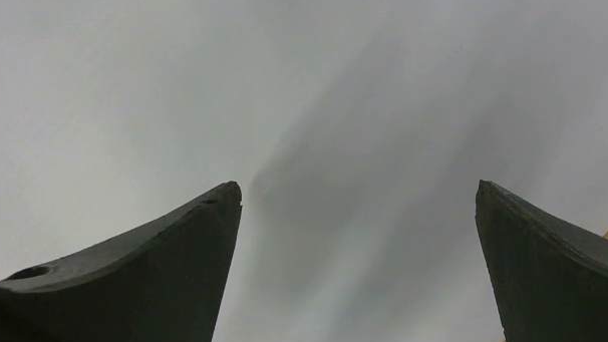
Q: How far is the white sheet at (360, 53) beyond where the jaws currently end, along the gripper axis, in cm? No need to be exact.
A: 5
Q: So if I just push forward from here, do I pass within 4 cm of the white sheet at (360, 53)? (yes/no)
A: yes
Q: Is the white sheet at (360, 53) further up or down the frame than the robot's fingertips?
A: up
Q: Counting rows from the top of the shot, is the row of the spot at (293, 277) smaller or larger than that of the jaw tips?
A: larger
